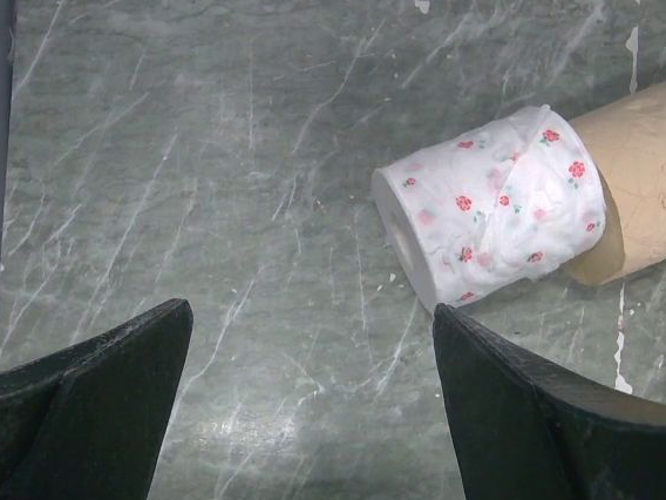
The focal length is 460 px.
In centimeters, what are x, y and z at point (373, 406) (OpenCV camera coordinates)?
(3.2, 12.6, 36.7)

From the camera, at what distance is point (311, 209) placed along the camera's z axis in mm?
367

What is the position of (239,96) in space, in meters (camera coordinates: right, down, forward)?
(-0.074, -0.122, 0.367)

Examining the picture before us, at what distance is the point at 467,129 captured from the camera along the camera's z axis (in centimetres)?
37.4

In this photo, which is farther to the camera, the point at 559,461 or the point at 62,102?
the point at 62,102

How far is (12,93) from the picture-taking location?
0.359 metres

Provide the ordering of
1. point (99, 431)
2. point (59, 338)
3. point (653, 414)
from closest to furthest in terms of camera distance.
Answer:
1. point (653, 414)
2. point (99, 431)
3. point (59, 338)

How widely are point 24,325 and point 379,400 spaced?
0.946ft

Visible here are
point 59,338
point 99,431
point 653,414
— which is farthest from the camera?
point 59,338

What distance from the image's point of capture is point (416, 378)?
36.8 cm

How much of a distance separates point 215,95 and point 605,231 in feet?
0.978

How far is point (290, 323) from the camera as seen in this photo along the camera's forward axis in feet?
1.198

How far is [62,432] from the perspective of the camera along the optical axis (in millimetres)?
77

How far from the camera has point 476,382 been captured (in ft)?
0.354

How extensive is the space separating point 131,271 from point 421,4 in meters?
0.317

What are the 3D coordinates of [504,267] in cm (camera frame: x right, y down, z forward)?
(10.5, 1.0, 28.1)

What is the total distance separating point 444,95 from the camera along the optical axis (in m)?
0.374

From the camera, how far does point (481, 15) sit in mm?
376

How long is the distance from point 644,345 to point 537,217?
0.652 feet

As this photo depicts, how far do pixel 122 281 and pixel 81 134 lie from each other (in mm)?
121

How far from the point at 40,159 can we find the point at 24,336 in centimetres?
14.1

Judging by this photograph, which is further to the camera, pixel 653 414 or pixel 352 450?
pixel 352 450

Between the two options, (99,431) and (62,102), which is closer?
(99,431)
